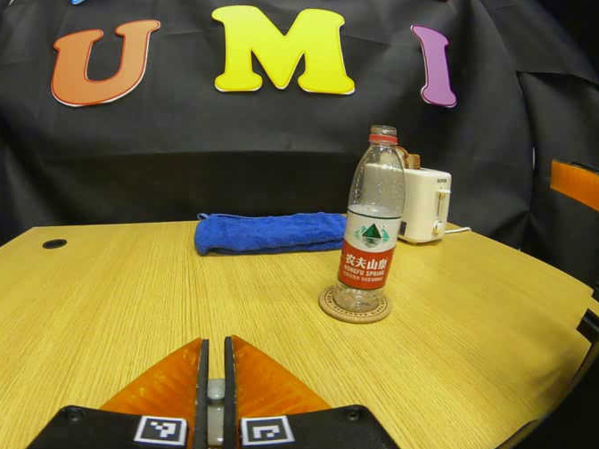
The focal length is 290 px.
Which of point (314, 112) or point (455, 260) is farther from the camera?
point (314, 112)

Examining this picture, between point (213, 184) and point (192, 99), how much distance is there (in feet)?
0.76

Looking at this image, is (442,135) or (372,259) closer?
(372,259)

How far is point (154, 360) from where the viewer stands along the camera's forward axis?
0.20 m

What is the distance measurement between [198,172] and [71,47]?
559mm

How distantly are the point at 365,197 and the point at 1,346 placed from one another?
0.40 m

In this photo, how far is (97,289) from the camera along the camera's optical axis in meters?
0.29

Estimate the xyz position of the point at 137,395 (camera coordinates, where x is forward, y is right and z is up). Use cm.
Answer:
(7.7, -5.6, -7.6)

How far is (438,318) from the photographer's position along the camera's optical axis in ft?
0.96

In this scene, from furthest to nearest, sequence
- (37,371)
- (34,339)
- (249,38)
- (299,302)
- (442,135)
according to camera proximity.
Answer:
(442,135) > (249,38) > (299,302) > (34,339) > (37,371)

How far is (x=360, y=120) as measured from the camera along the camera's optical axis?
65.2 centimetres

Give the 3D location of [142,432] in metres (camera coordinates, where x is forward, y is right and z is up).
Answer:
(0.052, -0.039, -0.070)

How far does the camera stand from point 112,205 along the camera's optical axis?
555 millimetres

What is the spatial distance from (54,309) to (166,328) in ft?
0.47

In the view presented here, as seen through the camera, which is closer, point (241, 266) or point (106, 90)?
point (241, 266)

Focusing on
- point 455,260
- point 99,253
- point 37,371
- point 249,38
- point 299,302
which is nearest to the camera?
point 37,371

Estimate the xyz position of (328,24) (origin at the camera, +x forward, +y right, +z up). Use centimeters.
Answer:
(58.1, 12.7, 59.1)

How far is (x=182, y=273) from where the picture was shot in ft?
1.22

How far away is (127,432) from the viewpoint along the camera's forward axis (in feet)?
0.16

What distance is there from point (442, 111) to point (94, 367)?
0.95 meters

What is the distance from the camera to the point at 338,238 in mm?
507

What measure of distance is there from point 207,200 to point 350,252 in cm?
42.7

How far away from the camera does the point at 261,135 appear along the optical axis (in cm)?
60.5
